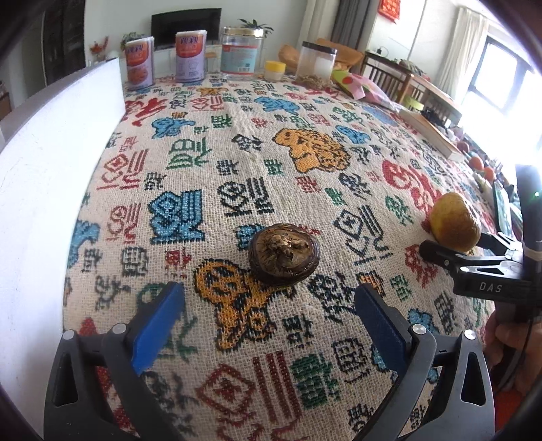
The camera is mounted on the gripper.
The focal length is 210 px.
Measured from the camera, point <382, 243> is 160 millimeters away.
The range from the camera to point <304, 256> is 116 millimeters.
Of point <394, 360> and point <403, 278>, the one sitting further away is point <403, 278>.
The real-world distance between point <330, 222> and point <144, 251> is approximately 141 millimeters.
